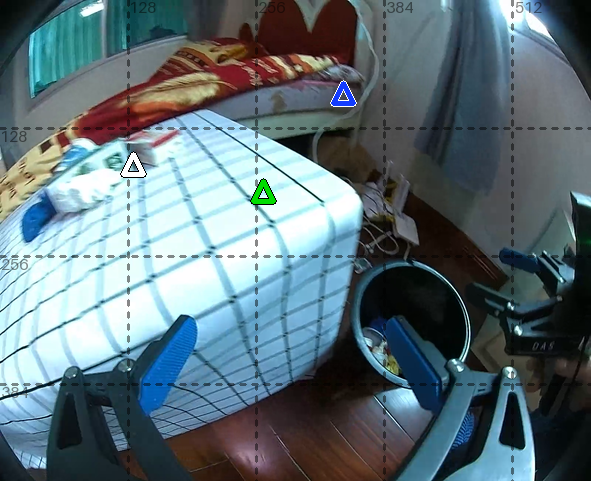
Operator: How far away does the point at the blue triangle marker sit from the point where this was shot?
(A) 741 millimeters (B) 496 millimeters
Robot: A
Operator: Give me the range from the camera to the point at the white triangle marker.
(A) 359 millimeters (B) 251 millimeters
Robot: B
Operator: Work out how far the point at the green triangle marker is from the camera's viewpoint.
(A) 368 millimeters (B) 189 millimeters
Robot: B
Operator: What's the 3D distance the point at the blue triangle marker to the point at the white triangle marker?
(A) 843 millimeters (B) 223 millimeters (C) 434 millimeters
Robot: A
